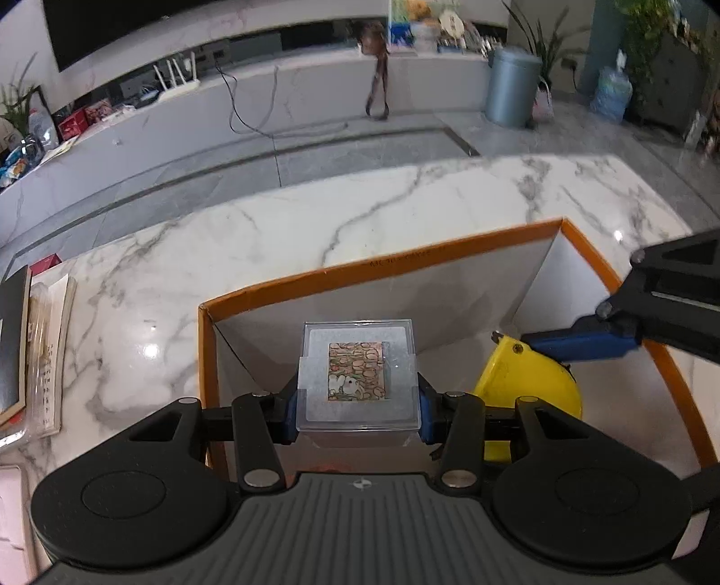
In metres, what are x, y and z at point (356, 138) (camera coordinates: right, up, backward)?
(-0.020, 0.683, -1.304)

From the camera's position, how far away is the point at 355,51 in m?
1.308

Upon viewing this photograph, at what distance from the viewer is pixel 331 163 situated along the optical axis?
3.889ft

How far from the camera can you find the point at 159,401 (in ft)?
0.765

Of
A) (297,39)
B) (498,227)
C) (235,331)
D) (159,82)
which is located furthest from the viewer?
(297,39)

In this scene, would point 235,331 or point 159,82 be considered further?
point 159,82

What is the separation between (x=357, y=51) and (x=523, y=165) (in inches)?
53.13

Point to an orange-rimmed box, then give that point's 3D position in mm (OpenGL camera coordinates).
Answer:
(382, 266), at (10, 17, -162)

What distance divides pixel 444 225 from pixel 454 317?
0.155m

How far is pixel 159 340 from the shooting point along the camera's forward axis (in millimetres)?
269

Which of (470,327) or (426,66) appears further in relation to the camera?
(426,66)

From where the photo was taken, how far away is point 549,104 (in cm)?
142.2

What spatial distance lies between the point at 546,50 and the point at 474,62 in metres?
0.584

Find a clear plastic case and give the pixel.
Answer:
(359, 378)

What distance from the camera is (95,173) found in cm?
115.6

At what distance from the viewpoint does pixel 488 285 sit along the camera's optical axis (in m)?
0.204

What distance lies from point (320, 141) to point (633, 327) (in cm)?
141.2

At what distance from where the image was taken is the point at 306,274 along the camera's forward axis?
0.502 feet

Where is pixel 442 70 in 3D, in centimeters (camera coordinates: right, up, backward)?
(39.1, 111.3, -131.3)
